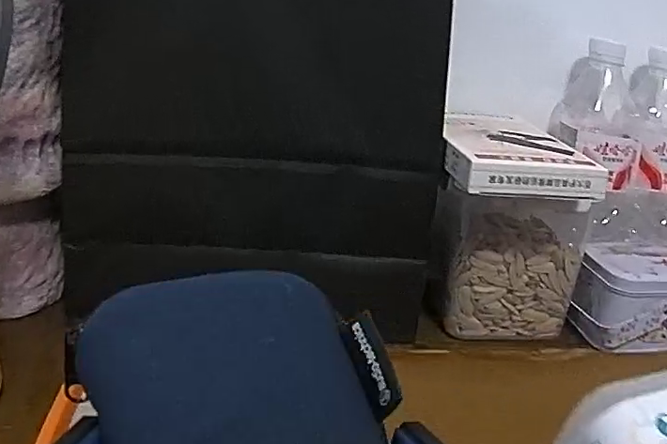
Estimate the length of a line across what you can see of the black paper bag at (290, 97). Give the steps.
Actual size ~ 25.3 cm
Edge pixels: (61, 83), (445, 108)
Size in pixels = sqrt((445 - 61)**2 + (108 - 83)**2) = 385 px
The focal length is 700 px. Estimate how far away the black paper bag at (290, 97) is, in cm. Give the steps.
Distance from the camera = focal length * actual size / size in pixels = 700 * 25.3 / 385 = 46.0 cm
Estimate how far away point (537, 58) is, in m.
0.538
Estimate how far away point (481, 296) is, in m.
0.487
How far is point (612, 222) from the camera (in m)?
0.538
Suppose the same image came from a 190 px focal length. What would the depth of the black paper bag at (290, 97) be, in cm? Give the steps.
Distance from the camera = focal length * actual size / size in pixels = 190 * 25.3 / 385 = 12.5 cm
